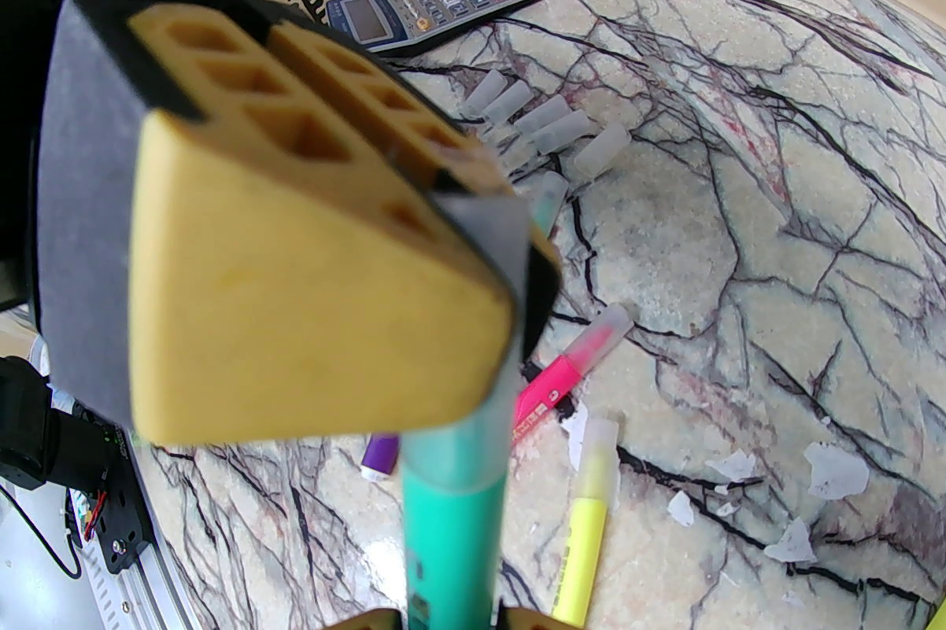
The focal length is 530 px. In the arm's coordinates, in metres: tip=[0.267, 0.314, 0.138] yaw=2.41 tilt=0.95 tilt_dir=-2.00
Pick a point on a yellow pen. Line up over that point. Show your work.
Yellow pen: at (600, 461)
Going straight down, the gripper lands at: (465, 589)
Error right in the image ≈ 0.010 m
Error up in the image ≈ 0.043 m
Image right, in the arm's axes = (cos(yaw), sin(yaw)) = (cos(2.41), sin(2.41)) = (-0.744, 0.668)
Image up, in the arm's axes = (-sin(yaw), cos(yaw)) = (-0.668, -0.744)
Move = error right · image right + error up · image up = 0.010 · (-0.744, 0.668) + 0.043 · (-0.668, -0.744) = (-0.036, -0.025) m
New position = tip + move = (0.267, 0.314) + (-0.036, -0.025) = (0.231, 0.289) m
Distance to move = √((-0.036)² + (-0.025)²) = 0.044 m
Already lined up (within 0.02 m)? 0.044 ≥ 0.02, so no
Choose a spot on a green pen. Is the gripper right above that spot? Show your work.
Green pen: at (452, 466)
Going straight down, the gripper lands at: (465, 589)
Error right in the image ≈ 0.012 m (as if seen from straight overhead; perspective puts the point's pixel left of the landing spot)
Error up in the image ≈ 0.019 m
Image right, in the arm's axes = (cos(yaw), sin(yaw)) = (cos(2.41), sin(2.41)) = (-0.744, 0.668)
Image up, in the arm's axes = (-sin(yaw), cos(yaw)) = (-0.668, -0.744)
Move = error right · image right + error up · image up = 0.012 · (-0.744, 0.668) + 0.019 · (-0.668, -0.744) = (-0.022, -0.006) m
New position = tip + move = (0.267, 0.314) + (-0.022, -0.006) = (0.245, 0.308) m
Distance to move = √((-0.022)² + (-0.006)²) = 0.023 m
Lined up (within 0.02 m)? 0.023 ≥ 0.02, so no
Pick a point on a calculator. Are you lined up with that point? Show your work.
Calculator: at (421, 10)
Going straight down, the gripper lands at: (465, 589)
Error right in the image ≈ -0.084 m
Error up in the image ≈ 0.418 m
Image right, in the arm's axes = (cos(yaw), sin(yaw)) = (cos(2.41), sin(2.41)) = (-0.744, 0.668)
Image up, in the arm's axes = (-sin(yaw), cos(yaw)) = (-0.668, -0.744)
Move = error right · image right + error up · image up = -0.084 · (-0.744, 0.668) + 0.418 · (-0.668, -0.744) = (-0.217, -0.367) m
New position = tip + move = (0.267, 0.314) + (-0.217, -0.367) = (0.050, -0.053) m
Distance to move = √((-0.217)² + (-0.367)²) = 0.426 m
Lined up (within 0.02 m)? 0.426 ≥ 0.02, so no
